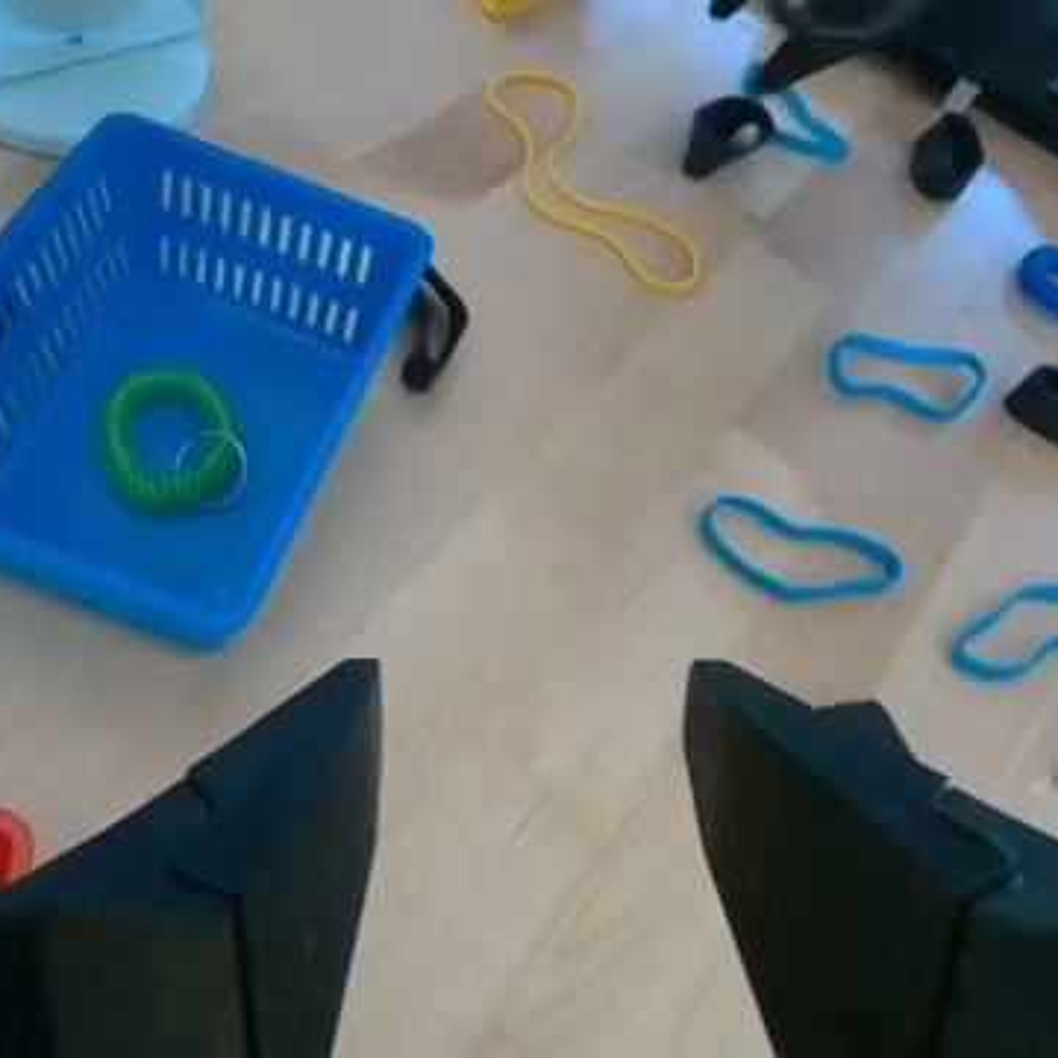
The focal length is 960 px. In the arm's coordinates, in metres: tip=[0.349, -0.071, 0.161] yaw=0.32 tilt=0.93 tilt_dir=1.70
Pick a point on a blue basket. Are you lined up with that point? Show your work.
Blue basket: pixel (127, 412)
Where the gripper would land if lowered vertically: (331, 943)
Error right in the picture ≈ -0.076 m
Error up in the picture ≈ 0.155 m
Picture right, in the arm's axes = (cos(yaw), sin(yaw)) = (cos(0.32), sin(0.32)) = (0.949, 0.315)
Picture up, in the arm's axes = (-sin(yaw), cos(yaw)) = (-0.315, 0.949)
Move = error right * picture right + error up * picture up = -0.076 * (0.949, 0.315) + 0.155 * (-0.315, 0.949) = (-0.121, 0.123) m
Goal = tip + move = (0.349, -0.071) + (-0.121, 0.123) = (0.228, 0.052) m
Distance to move = sqrt((-0.121)^2 + 0.123^2) = 0.173 m
Lined up (within 0.02 m)? 0.173 >= 0.02, so no
